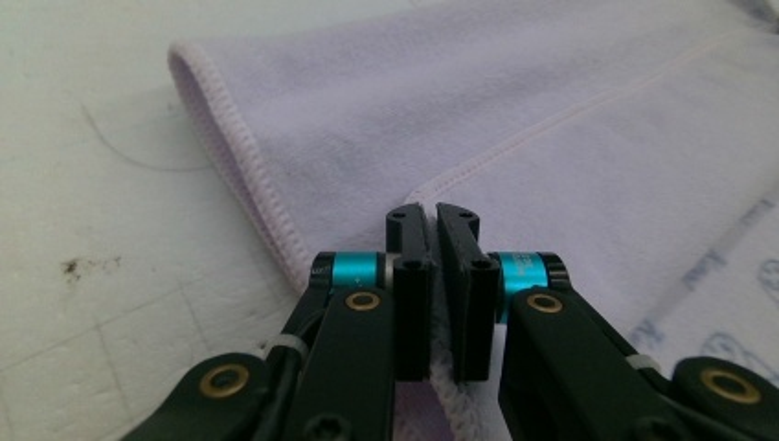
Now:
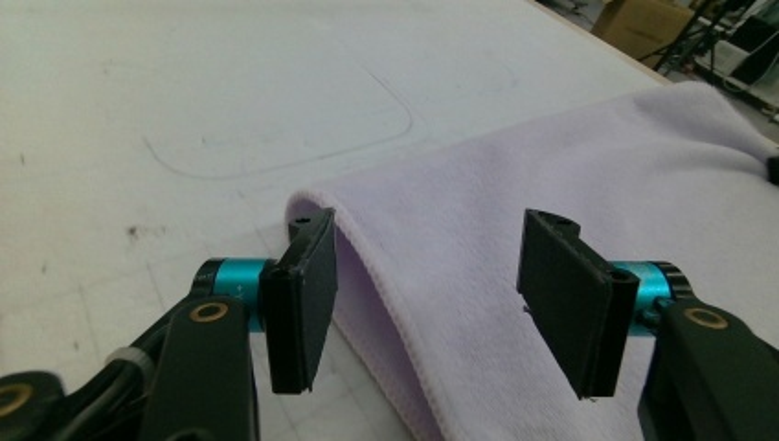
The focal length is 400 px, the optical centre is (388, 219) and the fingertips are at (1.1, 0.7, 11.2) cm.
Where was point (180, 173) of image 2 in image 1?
[139, 166]
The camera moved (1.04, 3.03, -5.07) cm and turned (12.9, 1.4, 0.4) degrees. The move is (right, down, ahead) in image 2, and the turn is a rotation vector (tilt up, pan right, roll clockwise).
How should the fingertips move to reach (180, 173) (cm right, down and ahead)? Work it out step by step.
Match in image 1: (139, 166)
Lens distortion: small
With the camera's turn undone = (139, 166) rotated by (-12.9, -1.4, -0.4) degrees = (126, 258)
Shift in y = 258 - 173 = 85 px
Pixels from centre = 258 - 219 = 39 px
Depth = (focal length * move down - pixels from centre * move ahead) / shift = (400 * 3.03 - 39 * (-5.07)) / 85 = (1212 - (-197.73)) / 85 = 1409.73 / 85 = 16.6 cm
Right of the camera = (x - centre x) * depth / focal length = (180 - 388) * 16.6 / 400 = -8.6 cm
Down from the camera = (y - centre y) * depth / focal length = (173 - 219) * 16.6 / 400 = -1.9 cm
From the fingertips = (right, down, depth) - fingertips = (-8.6, -1.9, 16.6) - (1.1, 0.7, 11.2) = (-9.7, -2.6, 5.4) cm
Is that point where the fingertips would close? no
